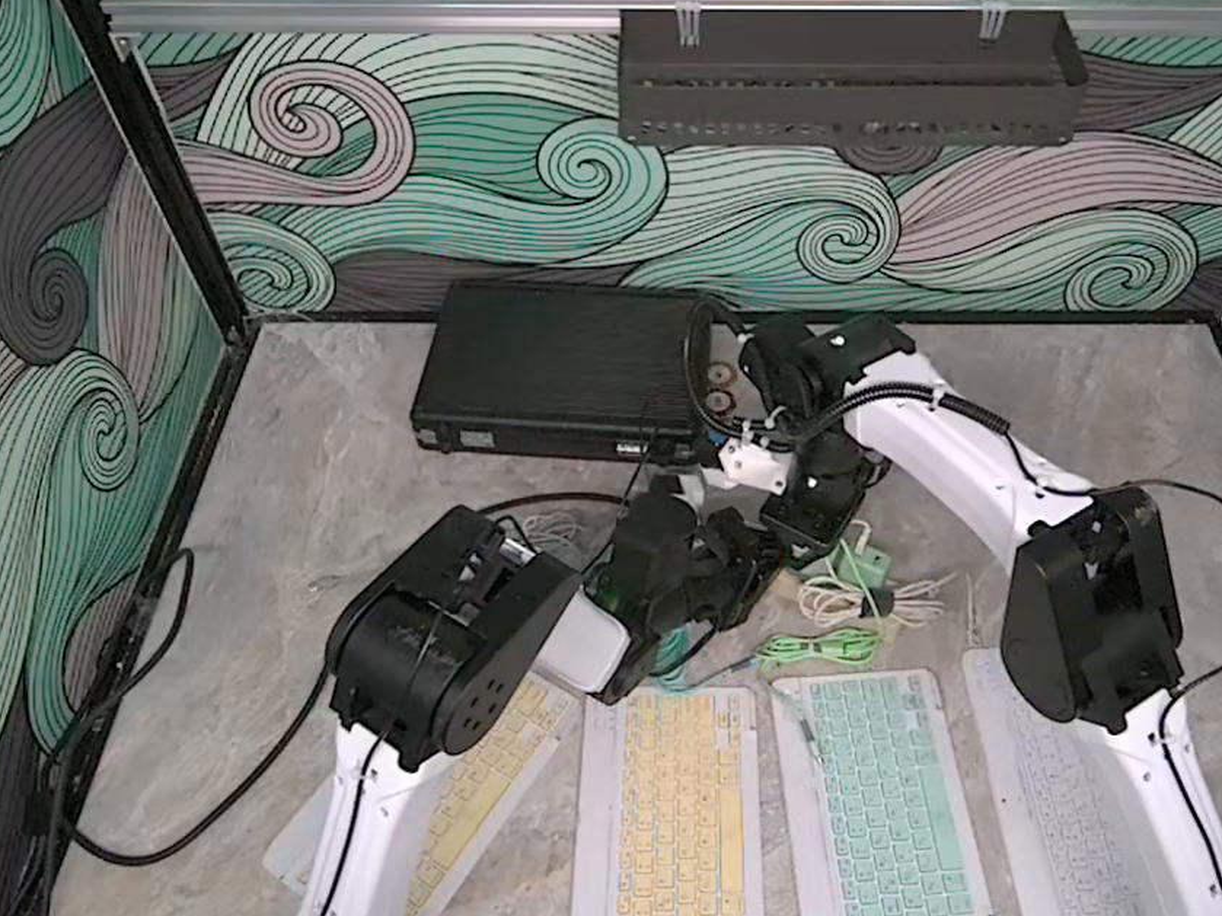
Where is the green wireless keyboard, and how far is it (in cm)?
(895, 878), 83.2 cm
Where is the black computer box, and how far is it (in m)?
(651, 351), 1.124 m
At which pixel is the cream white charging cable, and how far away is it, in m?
(849, 603), 0.927 m
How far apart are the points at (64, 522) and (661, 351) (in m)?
0.586
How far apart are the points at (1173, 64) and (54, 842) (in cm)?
119.7
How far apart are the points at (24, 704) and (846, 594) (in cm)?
70.7
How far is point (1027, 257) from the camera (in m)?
1.222
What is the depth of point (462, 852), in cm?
84.7
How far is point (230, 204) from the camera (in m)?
1.166
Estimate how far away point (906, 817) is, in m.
0.868
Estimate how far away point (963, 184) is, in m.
1.148
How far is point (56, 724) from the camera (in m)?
0.938
